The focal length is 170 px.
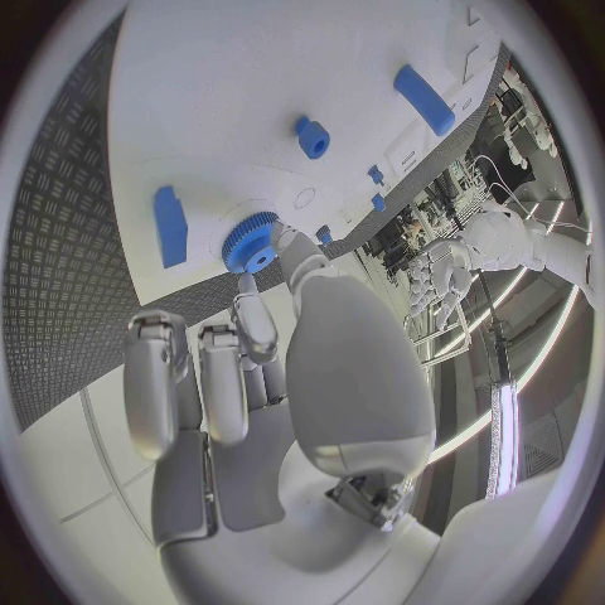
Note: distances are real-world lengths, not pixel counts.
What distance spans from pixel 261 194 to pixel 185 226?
68 mm

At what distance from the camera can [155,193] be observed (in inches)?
2.37

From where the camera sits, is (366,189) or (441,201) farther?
(441,201)

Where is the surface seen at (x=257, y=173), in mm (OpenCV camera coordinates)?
(-24, -65, 94)

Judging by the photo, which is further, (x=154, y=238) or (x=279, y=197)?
(x=279, y=197)

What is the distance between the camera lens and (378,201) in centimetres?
26.3

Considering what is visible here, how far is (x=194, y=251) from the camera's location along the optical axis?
0.119 meters

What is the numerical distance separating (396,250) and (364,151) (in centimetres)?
201.1

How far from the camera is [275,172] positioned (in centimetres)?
10.2

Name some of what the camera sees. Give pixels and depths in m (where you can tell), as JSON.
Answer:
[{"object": "blue gear", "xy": [251, 243]}, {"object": "small blue block", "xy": [170, 226], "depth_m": 0.058}]

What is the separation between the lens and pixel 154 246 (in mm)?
85

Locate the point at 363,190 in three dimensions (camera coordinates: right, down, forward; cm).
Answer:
(10.1, -13.4, 22.4)

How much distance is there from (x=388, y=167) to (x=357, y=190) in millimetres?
57

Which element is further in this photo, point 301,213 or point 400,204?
point 400,204

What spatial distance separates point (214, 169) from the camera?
0.073m

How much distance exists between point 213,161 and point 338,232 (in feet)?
0.972

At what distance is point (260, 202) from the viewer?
4.74 inches

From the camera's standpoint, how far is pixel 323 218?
0.225 metres
